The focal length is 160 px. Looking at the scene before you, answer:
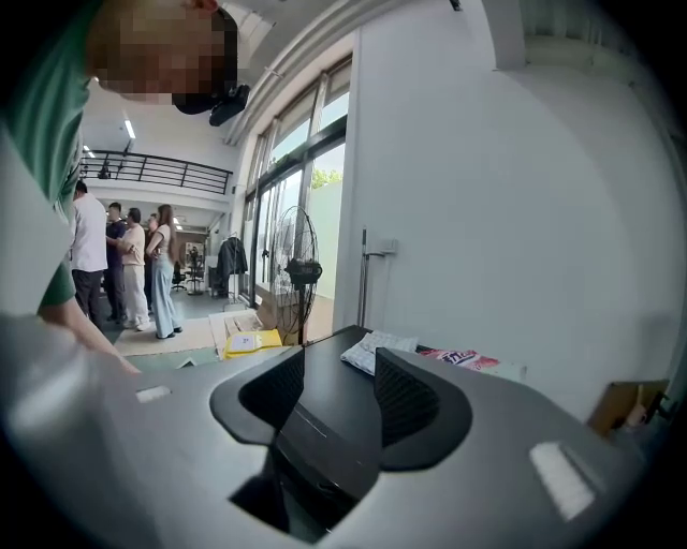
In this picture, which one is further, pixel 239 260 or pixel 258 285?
pixel 239 260

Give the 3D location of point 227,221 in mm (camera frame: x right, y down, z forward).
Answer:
(-2864, -1189, 3558)

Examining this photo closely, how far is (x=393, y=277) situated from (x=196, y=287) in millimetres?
5116

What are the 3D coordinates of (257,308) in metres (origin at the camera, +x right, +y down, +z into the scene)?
(-1.591, 0.763, 2.872)

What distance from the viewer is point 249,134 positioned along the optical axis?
301.3 centimetres

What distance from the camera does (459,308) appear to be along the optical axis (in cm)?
62.2

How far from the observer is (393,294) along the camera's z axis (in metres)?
0.84

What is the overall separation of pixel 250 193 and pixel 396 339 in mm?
3775

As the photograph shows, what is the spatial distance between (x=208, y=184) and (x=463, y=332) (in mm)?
5416

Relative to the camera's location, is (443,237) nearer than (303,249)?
Yes

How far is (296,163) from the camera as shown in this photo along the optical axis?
6.577 ft

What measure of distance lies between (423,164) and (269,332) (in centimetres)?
144.7

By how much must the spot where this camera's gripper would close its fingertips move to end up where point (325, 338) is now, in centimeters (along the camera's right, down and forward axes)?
(-4.6, 19.7, 44.7)

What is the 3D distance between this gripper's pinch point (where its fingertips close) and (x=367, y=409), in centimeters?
27.4

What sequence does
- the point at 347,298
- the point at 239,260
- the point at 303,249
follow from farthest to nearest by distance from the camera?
the point at 239,260 > the point at 303,249 > the point at 347,298

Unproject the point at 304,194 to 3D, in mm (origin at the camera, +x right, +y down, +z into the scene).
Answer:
(-436, -893, 1848)

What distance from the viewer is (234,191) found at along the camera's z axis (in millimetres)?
3164

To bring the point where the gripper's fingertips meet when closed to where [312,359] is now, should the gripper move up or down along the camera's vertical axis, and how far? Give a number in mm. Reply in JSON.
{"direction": "down", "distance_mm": 204}

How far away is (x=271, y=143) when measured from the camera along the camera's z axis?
2.69 metres

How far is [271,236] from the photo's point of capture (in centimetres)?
240.3

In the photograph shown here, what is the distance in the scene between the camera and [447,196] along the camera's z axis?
65.0 centimetres

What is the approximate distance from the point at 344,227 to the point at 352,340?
71.7 cm

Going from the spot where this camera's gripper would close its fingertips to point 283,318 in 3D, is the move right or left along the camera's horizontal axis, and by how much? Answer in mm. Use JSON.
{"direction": "left", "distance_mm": 471}

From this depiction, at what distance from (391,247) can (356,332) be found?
1.558 feet

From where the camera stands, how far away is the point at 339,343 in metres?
0.53

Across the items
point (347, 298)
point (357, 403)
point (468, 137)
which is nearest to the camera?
point (357, 403)

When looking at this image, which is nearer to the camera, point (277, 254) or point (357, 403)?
point (357, 403)
